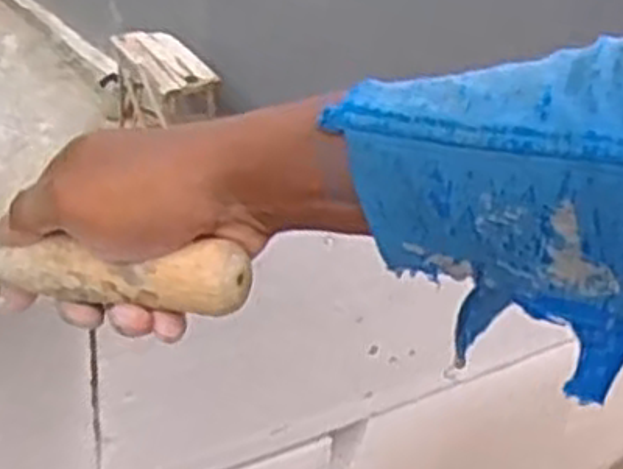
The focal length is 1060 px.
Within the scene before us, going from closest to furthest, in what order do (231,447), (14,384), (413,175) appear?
1. (413,175)
2. (14,384)
3. (231,447)

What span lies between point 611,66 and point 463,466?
0.62m

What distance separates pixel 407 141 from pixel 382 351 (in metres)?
0.41

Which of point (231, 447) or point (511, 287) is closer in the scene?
point (511, 287)

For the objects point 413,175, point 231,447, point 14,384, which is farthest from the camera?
point 231,447

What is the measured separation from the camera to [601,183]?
0.41m

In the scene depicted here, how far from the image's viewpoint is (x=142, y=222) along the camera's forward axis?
44.8 cm

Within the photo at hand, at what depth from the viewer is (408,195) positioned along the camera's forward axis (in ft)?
1.45

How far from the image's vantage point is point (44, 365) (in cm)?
64.4

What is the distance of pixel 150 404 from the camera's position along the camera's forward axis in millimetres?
712

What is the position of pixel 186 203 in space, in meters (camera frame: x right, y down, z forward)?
(-0.053, -0.013, 0.448)

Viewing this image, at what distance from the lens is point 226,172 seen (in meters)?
0.45

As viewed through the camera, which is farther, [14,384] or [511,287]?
[14,384]

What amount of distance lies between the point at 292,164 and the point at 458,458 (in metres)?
0.58

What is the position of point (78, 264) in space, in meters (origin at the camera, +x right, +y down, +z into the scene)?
(-0.106, 0.014, 0.480)

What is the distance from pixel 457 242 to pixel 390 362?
1.291 feet

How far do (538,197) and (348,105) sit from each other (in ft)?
0.28

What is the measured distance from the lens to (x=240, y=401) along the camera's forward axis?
30.07 inches

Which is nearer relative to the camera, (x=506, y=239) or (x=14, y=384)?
(x=506, y=239)

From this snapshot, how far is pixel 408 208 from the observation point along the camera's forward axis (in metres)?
0.45

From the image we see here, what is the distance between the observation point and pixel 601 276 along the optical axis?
1.417 feet

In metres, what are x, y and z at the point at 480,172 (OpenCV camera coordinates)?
(0.067, -0.025, 0.426)

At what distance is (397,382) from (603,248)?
441 mm
